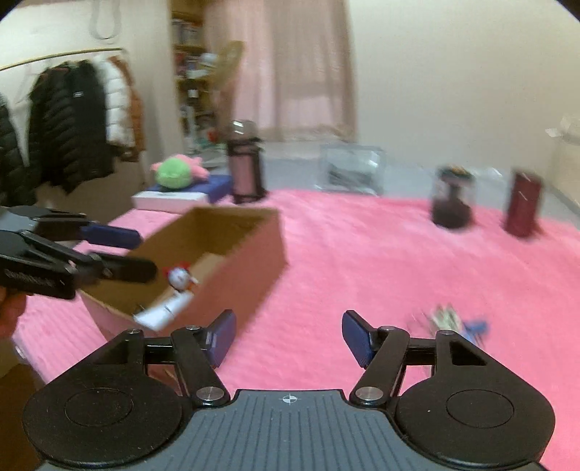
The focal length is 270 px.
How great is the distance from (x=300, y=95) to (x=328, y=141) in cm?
46.3

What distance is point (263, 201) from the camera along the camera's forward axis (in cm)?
89.0

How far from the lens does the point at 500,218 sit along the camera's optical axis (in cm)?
64.4

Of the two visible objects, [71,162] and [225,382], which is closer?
[225,382]

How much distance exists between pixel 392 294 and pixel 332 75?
201.4 cm

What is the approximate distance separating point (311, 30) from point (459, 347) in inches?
95.00

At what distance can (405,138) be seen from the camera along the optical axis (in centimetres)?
123.8

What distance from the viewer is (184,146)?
6.731 ft

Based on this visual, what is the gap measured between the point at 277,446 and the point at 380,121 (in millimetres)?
1480

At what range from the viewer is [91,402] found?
0.143 feet

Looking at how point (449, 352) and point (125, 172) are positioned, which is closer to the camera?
point (449, 352)

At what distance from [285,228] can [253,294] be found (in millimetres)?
299

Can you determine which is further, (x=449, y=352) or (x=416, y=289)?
(x=416, y=289)

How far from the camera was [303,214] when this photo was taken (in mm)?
745

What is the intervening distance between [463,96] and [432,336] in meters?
1.319

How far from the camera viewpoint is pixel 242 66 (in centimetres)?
200.5

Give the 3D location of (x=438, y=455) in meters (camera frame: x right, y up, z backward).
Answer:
(0.029, -0.039, -0.034)

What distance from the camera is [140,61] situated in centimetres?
141.3

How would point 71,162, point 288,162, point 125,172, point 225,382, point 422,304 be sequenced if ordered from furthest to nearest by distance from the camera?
1. point 125,172
2. point 288,162
3. point 71,162
4. point 422,304
5. point 225,382

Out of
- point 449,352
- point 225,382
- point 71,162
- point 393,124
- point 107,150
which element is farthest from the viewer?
point 393,124

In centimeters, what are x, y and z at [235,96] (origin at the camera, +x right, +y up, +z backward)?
(-47.5, 138.9, -216.6)

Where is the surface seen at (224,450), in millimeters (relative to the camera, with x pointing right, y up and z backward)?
(-12, -38, -40)

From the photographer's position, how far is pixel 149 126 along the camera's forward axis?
66.13 inches
